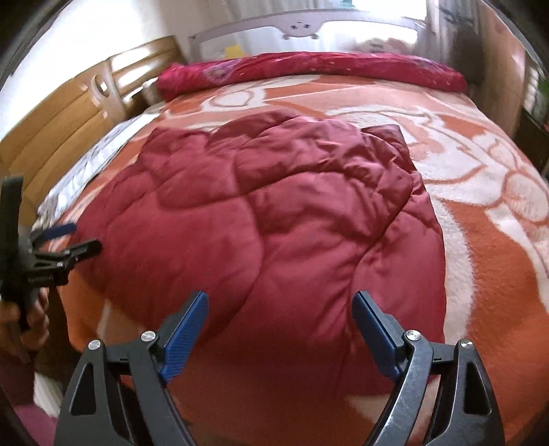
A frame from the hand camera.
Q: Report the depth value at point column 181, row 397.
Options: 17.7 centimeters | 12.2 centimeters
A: 12.2 centimeters
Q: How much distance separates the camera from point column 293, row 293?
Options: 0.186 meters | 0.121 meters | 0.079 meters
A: 0.121 meters
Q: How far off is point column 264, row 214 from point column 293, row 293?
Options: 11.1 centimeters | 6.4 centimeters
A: 6.4 centimeters
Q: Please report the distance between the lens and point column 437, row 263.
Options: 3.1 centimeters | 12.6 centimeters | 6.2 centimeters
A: 12.6 centimeters
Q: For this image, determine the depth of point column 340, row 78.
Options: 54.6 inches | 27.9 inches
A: 27.9 inches
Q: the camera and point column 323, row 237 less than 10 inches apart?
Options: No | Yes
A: Yes
